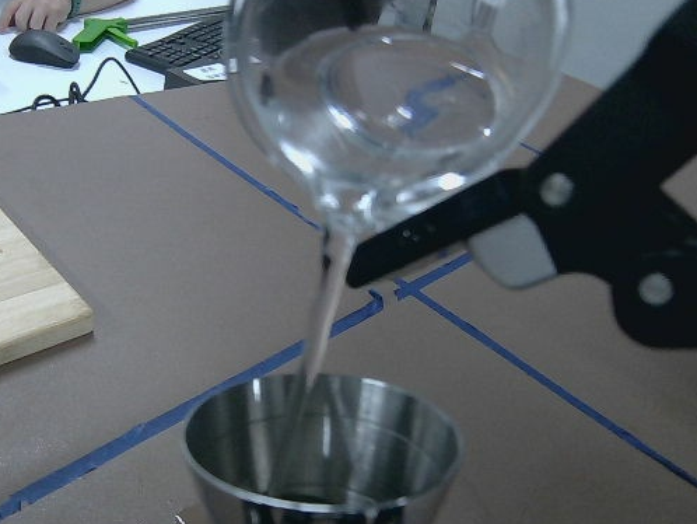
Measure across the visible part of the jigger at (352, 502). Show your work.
Physical span ≈ 4.9 cm
Edges: (203, 502), (440, 502)
Apparent span = 440 - 203 = 237 px
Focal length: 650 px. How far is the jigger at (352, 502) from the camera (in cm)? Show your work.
Distance = focal length * physical span / apparent span = 650 * 4.9 / 237 = 13.4 cm
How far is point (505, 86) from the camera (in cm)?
10.8
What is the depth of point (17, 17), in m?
1.087
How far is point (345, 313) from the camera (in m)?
0.487
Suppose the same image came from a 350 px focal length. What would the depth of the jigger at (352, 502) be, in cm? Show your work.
Distance = focal length * physical span / apparent span = 350 * 4.9 / 237 = 7.2 cm
